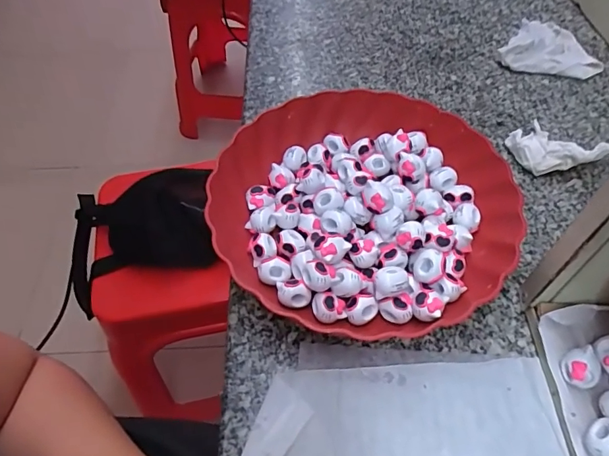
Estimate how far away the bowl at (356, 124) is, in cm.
39.5
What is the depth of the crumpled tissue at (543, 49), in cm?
55.3
